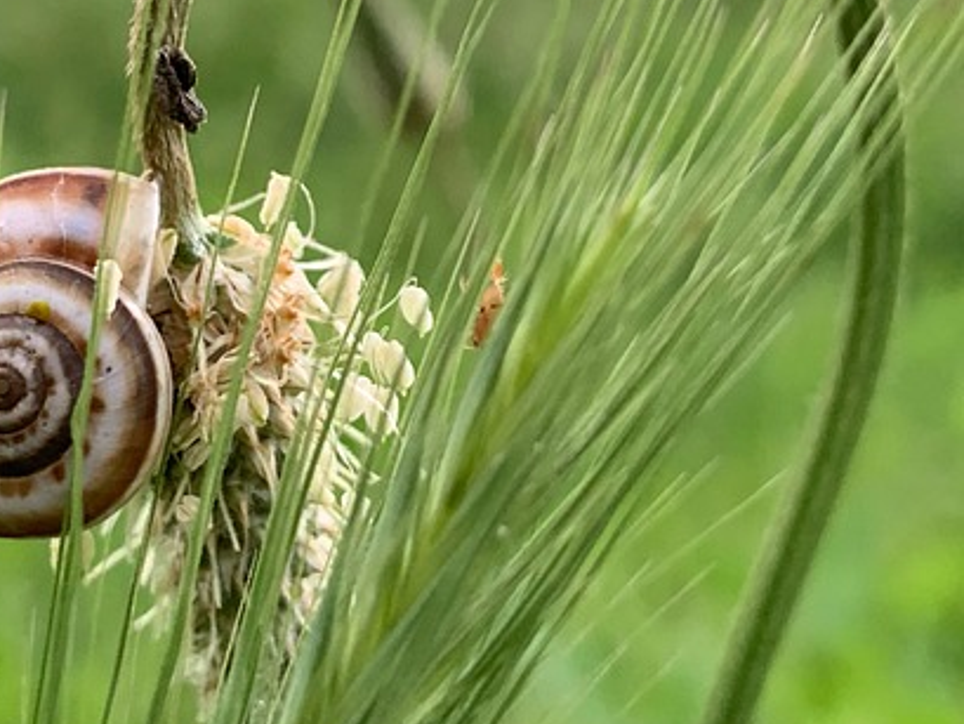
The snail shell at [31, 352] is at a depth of 16 centimetres.
